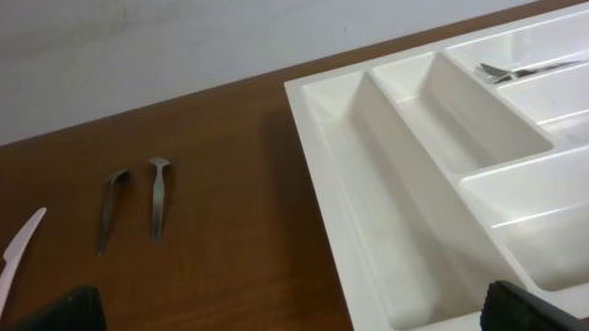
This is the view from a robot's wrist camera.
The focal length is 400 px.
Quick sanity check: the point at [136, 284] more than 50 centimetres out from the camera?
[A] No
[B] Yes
[A]

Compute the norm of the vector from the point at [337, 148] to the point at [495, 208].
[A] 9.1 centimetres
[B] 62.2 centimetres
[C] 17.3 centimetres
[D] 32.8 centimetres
[C]

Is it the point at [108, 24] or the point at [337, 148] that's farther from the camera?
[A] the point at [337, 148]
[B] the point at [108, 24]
[B]

